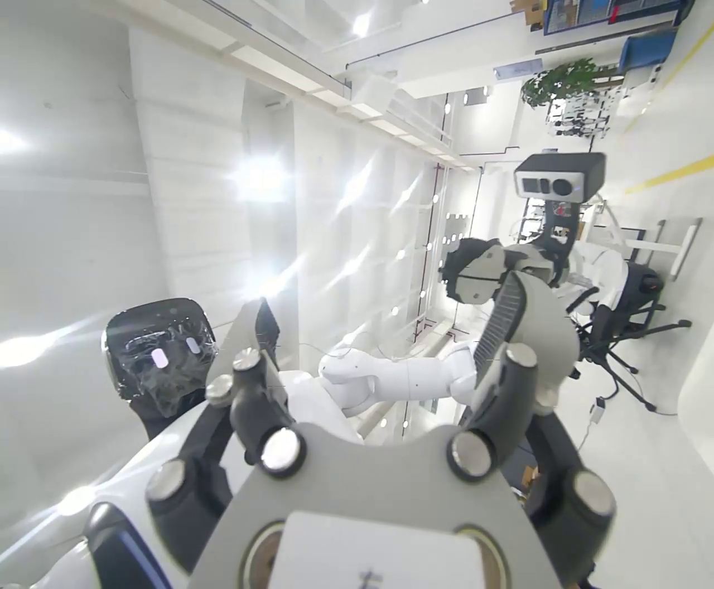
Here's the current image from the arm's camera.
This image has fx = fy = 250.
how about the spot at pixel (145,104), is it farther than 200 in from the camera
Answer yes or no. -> No
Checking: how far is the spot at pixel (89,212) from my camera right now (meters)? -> 3.089 m
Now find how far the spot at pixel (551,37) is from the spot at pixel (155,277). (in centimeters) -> 665.9 cm
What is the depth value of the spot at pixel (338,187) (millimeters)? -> 5045 mm
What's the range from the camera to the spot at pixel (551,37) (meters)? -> 3.530 m
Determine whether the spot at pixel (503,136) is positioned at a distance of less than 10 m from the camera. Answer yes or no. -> Yes
